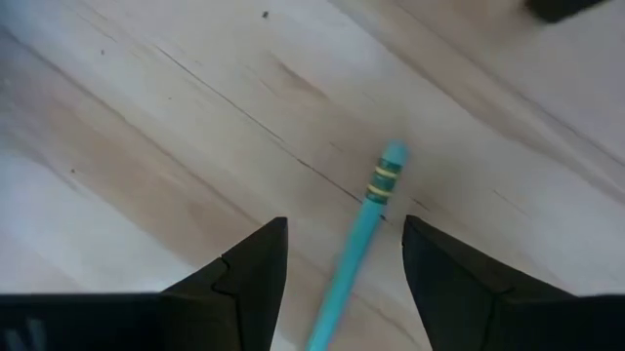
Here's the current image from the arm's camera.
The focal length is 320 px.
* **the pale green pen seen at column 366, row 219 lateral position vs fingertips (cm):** 0.7 to the right
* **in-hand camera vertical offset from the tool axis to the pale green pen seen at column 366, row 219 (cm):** 0.4 up
